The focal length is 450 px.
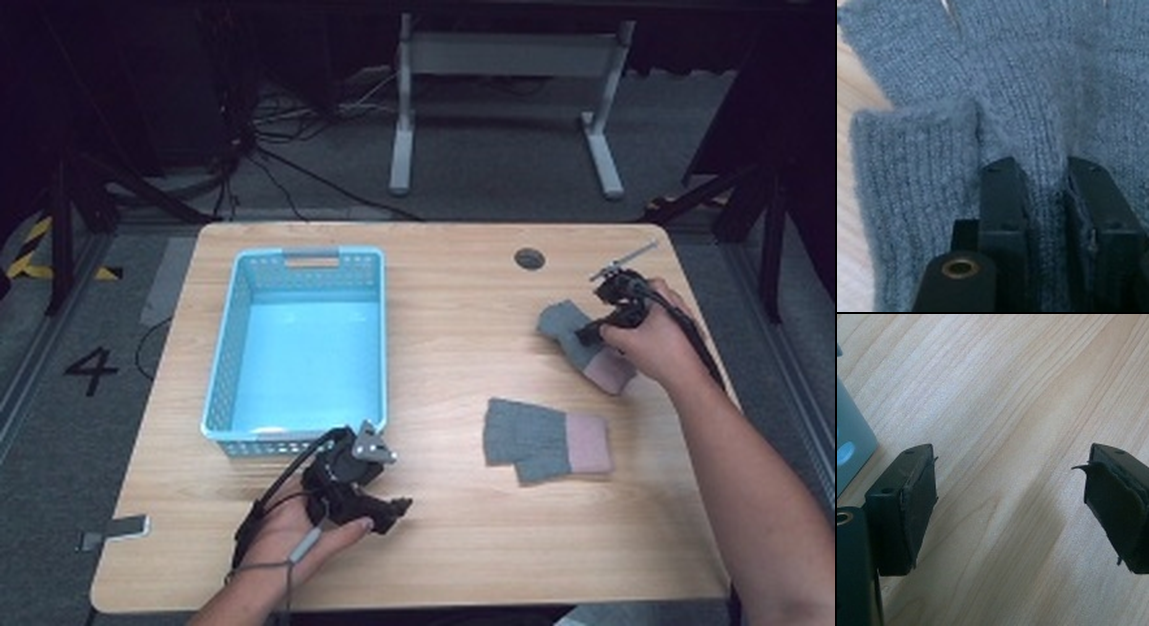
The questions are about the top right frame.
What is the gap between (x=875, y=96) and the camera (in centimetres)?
13.9

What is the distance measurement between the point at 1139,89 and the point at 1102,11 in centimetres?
3.0

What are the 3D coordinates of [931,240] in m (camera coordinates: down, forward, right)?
(0.023, 0.120, -0.016)

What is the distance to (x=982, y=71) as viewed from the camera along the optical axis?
0.422ft

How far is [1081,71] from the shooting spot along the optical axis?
13.1 cm

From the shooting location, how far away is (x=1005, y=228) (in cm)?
7.8

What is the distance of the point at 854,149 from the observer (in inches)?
4.89

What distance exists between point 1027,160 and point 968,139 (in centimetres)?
1.8

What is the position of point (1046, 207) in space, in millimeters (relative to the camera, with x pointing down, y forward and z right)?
(12, 107, 13)

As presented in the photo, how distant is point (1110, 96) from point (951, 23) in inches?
2.09

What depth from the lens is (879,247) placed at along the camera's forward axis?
119mm

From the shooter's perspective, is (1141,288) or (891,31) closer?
(1141,288)

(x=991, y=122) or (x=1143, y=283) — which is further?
(x=991, y=122)

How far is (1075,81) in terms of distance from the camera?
12.8 centimetres

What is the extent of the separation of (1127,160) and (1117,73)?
0.027m

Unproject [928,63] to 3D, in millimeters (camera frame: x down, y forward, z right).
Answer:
(-28, 137, -19)

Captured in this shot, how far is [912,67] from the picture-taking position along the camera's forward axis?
0.137m

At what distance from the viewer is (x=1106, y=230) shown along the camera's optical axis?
0.076 metres

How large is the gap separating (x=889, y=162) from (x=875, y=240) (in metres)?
0.021

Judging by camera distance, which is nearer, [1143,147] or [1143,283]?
[1143,283]

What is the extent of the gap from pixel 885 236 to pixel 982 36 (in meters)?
0.064
